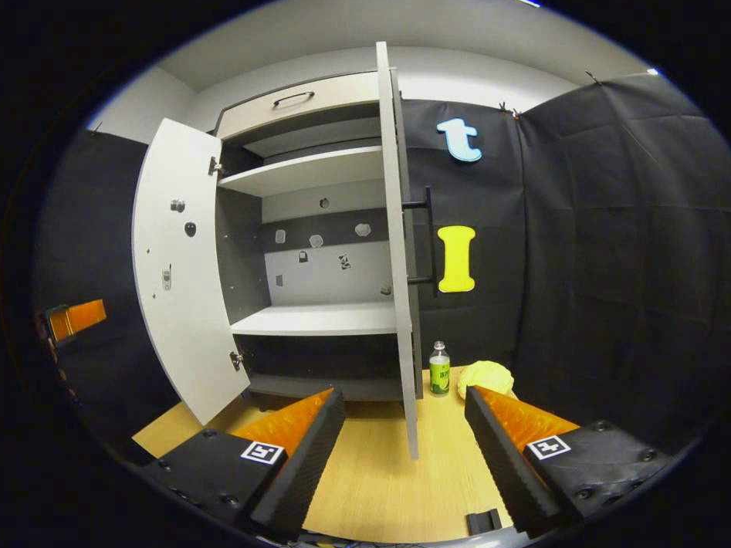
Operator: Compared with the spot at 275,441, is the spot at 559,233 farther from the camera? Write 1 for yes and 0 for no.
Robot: 1
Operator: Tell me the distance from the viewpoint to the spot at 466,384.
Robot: approx. 609 millimetres
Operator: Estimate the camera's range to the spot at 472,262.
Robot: approx. 876 millimetres
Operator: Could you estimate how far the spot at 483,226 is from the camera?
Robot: approx. 854 millimetres
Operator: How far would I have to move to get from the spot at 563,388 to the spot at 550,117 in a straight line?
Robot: approx. 1292 millimetres
